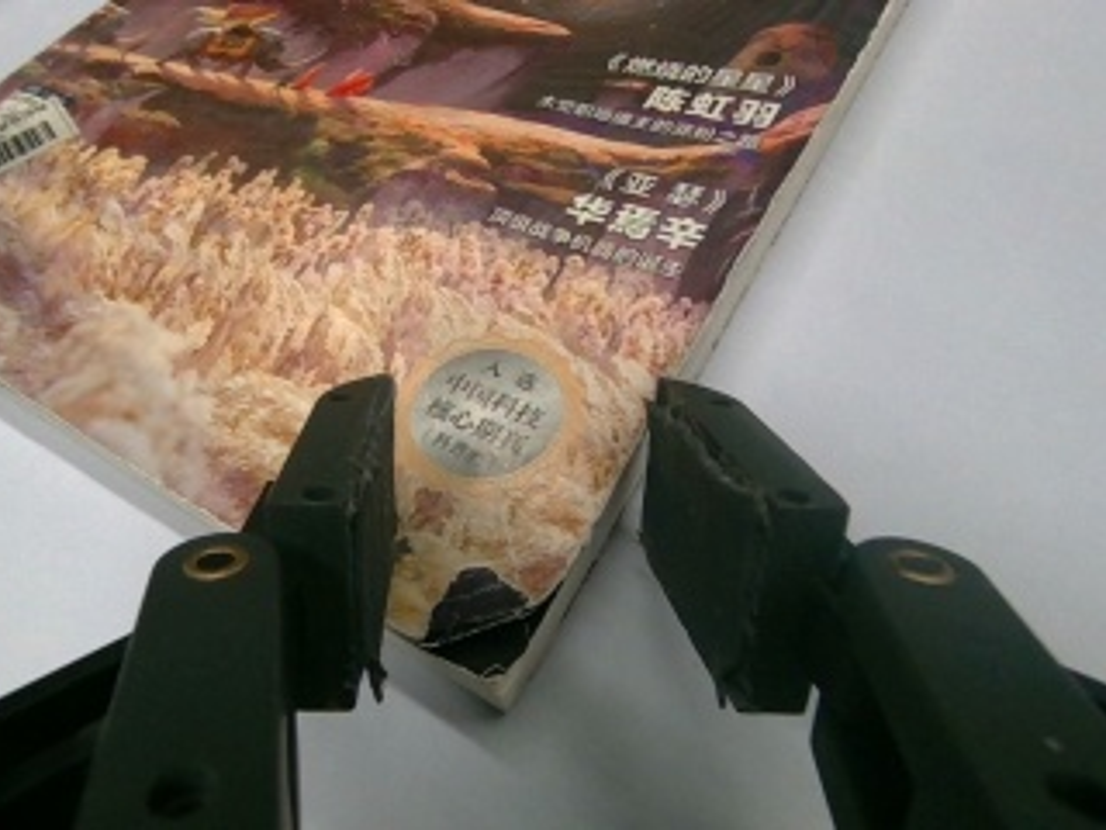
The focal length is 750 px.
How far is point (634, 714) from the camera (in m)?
0.10
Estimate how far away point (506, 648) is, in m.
0.10
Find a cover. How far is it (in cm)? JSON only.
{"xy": [278, 198], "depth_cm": 14.9}
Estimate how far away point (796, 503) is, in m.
0.07
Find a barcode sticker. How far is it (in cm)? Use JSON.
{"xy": [29, 122], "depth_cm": 17.3}
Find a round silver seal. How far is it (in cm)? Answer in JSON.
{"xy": [492, 399], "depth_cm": 11.8}
